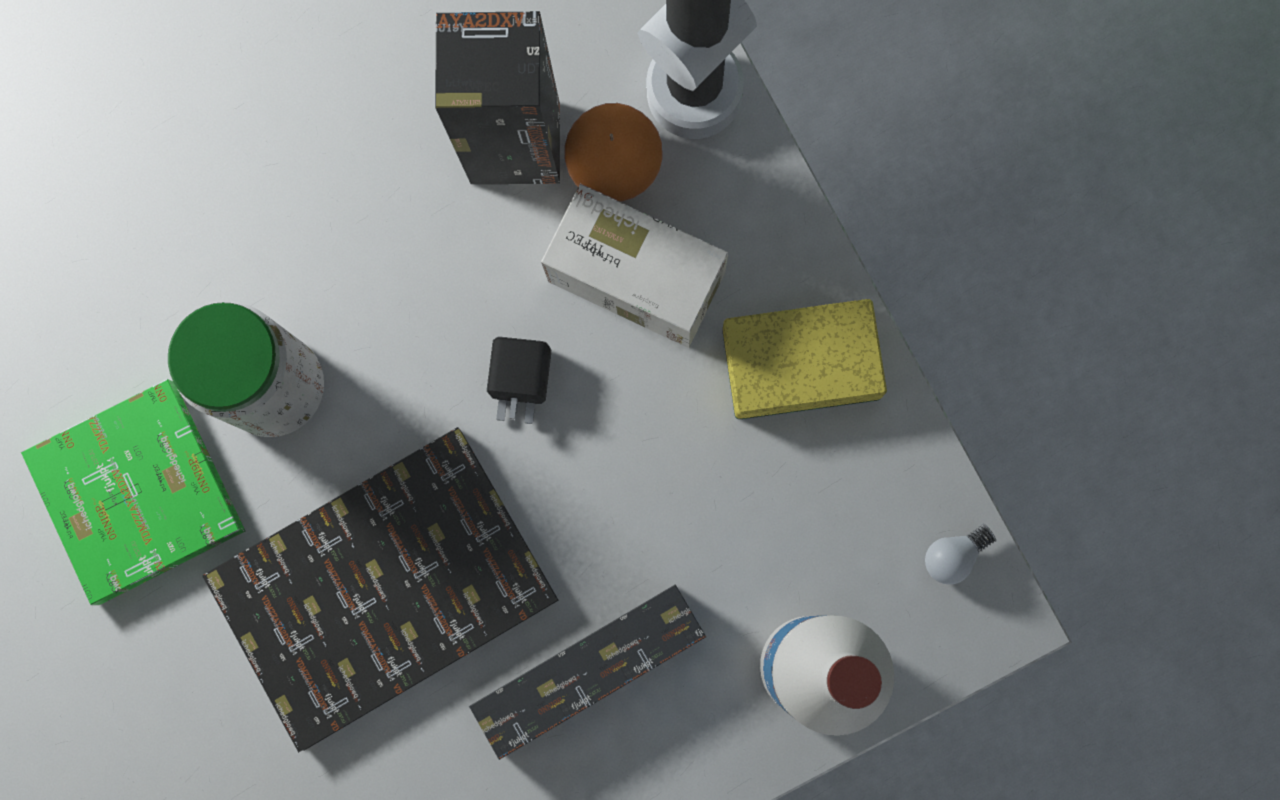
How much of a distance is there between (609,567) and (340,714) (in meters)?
0.23

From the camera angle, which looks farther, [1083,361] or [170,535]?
[1083,361]

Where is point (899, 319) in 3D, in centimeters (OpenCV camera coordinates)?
(31.0, -9.6, 190.8)

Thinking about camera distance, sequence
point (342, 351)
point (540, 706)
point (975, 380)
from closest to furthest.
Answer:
1. point (540, 706)
2. point (342, 351)
3. point (975, 380)

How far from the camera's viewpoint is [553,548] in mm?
1228

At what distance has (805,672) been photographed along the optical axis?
39.07 inches

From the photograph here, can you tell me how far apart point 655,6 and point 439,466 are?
408 millimetres

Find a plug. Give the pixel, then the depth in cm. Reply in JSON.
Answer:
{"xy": [518, 375], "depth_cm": 121.2}

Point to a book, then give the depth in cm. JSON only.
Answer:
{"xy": [379, 589], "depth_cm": 120.8}

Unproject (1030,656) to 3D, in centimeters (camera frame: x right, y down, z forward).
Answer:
(29.6, 19.4, 121.0)

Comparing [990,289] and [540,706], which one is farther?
[990,289]

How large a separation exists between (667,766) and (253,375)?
0.42 m

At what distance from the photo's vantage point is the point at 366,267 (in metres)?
1.26

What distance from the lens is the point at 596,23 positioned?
50.55 inches

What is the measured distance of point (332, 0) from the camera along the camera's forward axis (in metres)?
1.29

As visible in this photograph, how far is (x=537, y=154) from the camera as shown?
118.6 centimetres

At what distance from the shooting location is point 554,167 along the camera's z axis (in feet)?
4.00

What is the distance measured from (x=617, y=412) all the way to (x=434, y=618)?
210 millimetres

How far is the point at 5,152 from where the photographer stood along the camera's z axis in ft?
4.20
